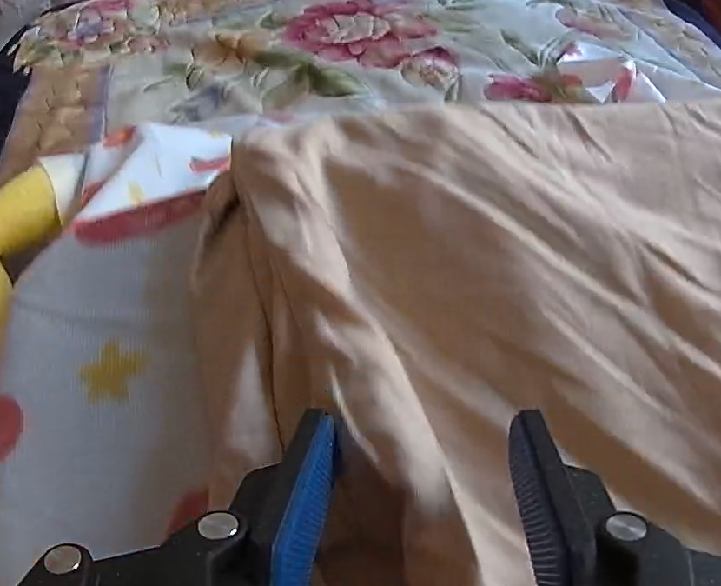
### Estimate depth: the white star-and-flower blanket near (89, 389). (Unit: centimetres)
Close to 16.3cm.

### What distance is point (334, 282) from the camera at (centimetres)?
It's about 15.2cm away.

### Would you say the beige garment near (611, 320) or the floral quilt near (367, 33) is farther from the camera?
The floral quilt is further.

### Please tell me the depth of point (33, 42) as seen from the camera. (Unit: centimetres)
Maybe 83.0cm.

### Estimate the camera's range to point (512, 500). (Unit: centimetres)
Somewhere near 12.6cm.

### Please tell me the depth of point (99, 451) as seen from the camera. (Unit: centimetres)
15.0cm, roughly.

